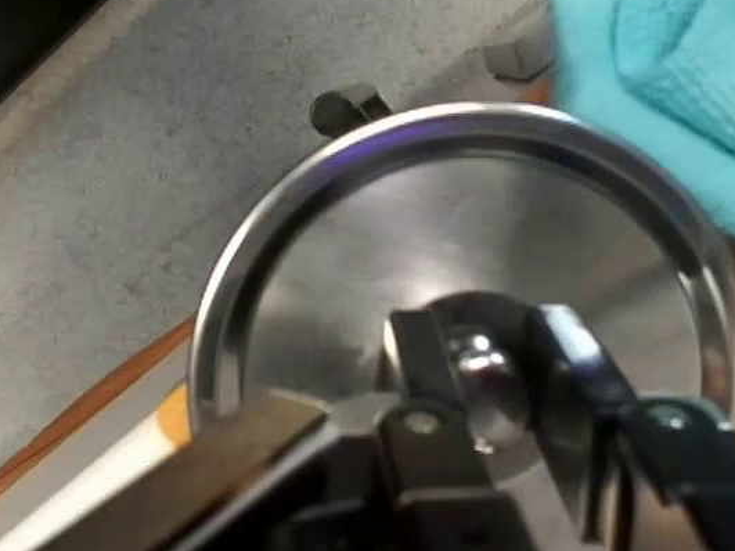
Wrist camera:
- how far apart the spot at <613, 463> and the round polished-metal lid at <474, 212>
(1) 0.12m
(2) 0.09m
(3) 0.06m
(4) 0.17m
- 3
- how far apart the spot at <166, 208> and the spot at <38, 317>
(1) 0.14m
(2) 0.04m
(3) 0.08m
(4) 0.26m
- 1
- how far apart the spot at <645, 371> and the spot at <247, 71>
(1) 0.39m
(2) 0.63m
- 2
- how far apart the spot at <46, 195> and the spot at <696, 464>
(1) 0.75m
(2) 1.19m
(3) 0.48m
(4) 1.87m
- 1
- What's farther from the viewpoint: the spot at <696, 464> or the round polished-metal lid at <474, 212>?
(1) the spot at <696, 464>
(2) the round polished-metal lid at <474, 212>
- 2
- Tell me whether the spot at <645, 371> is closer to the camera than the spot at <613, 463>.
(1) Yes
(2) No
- 2
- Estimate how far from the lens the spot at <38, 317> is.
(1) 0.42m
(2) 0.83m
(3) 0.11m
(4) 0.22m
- 2
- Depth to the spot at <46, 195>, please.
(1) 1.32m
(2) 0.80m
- 2
